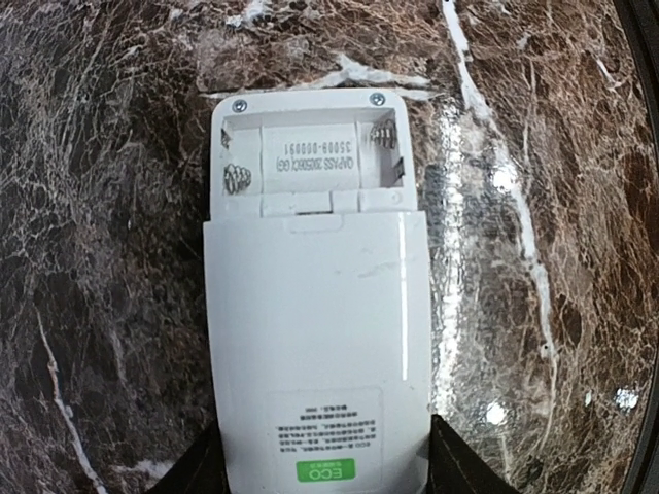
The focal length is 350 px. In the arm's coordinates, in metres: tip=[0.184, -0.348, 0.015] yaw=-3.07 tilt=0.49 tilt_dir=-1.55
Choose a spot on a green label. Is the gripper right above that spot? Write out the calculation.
Green label: at (325, 470)
Going straight down, the gripper lands at: (329, 435)
Offset right in the picture ≈ -0.001 m
Offset up in the picture ≈ -0.003 m
Picture right, in the arm's axes = (cos(yaw), sin(yaw)) = (cos(-3.07), sin(-3.07)) = (-0.997, -0.072)
Picture up, in the arm's axes = (-sin(yaw), cos(yaw)) = (0.072, -0.997)
Move = offset right * picture right + offset up * picture up = -0.001 * (-0.997, -0.072) + (-0.003) * (0.072, -0.997) = (0.001, 0.003) m
Goal = tip + move = (0.184, -0.348) + (0.001, 0.003) = (0.185, -0.345) m
Length of the move = sqrt(0.001^2 + 0.003^2) = 0.003 m
Lined up (within 0.02 m)? 0.003 < 0.02, so yes
